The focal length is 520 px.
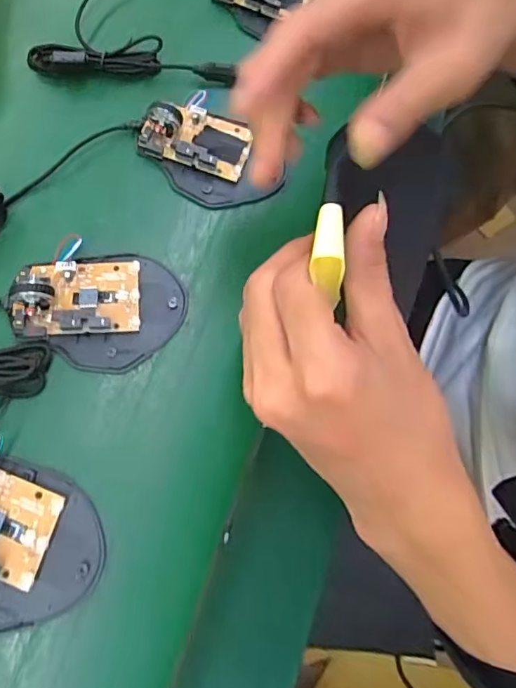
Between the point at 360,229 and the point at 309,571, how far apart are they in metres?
0.195

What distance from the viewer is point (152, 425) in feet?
1.042

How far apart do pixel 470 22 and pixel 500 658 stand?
271 millimetres

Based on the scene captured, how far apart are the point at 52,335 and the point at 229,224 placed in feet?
0.452

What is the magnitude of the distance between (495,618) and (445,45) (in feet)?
0.788

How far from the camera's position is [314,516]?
340 mm

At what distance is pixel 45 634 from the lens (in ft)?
0.943

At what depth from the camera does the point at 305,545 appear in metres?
0.335

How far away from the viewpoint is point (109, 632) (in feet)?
0.960

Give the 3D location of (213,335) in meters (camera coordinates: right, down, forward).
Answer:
(-0.031, -0.010, 0.333)

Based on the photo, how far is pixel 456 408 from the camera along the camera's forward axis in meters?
0.467

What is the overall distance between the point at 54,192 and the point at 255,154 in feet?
0.584

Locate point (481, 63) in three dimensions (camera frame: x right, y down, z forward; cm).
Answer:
(9.3, -12.1, 21.7)

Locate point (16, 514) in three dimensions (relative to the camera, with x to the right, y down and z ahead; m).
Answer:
(-0.132, 0.086, 0.288)

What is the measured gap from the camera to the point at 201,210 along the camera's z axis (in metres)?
0.348

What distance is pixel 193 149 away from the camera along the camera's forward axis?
33.9 centimetres

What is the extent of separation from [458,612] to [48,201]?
31.1cm

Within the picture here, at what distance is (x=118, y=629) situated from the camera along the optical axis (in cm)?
29.4
